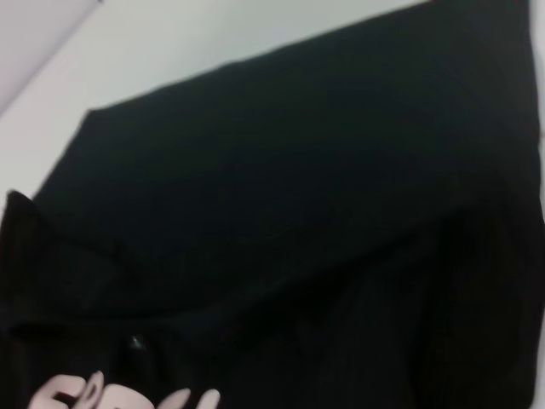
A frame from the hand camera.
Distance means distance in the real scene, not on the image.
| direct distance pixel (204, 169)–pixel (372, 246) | 0.202 m. |
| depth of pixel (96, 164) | 0.575 m. |
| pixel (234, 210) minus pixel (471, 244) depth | 0.111 m. |
